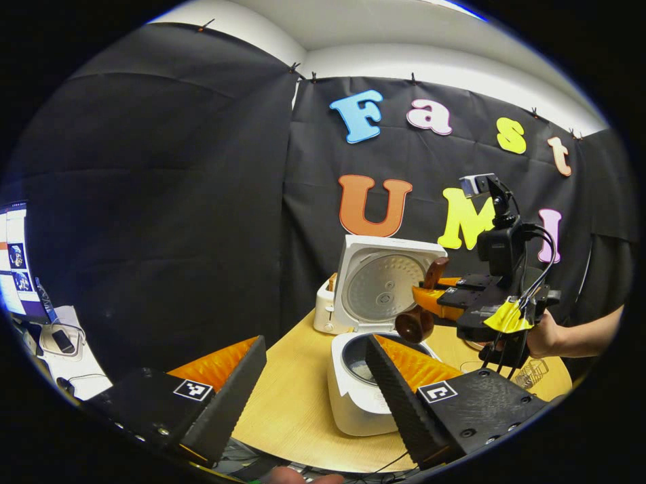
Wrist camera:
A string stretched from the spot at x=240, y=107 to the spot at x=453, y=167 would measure 36.3 in.
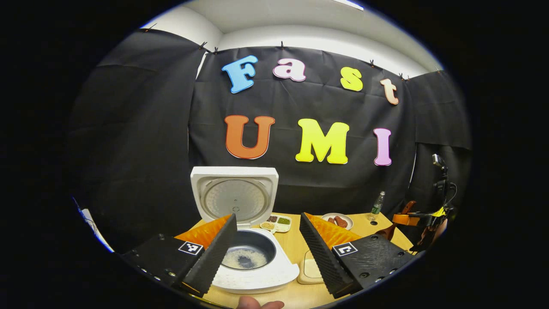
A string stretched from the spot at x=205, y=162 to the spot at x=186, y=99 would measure 19.4 in.
